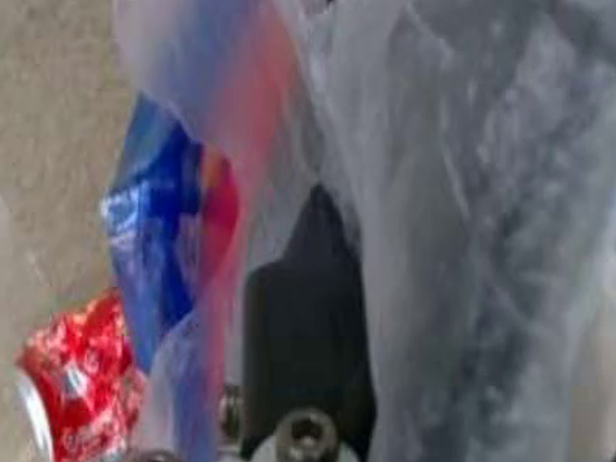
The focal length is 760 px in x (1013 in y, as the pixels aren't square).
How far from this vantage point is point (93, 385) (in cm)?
35.2

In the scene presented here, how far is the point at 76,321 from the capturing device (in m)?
0.363

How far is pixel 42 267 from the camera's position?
37.4cm

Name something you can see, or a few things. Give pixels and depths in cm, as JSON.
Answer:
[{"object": "red soda can", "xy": [73, 419], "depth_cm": 34.9}]

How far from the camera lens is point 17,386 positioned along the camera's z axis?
1.200 feet

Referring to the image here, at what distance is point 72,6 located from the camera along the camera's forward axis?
1.251 ft

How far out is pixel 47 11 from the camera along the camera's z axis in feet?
1.241
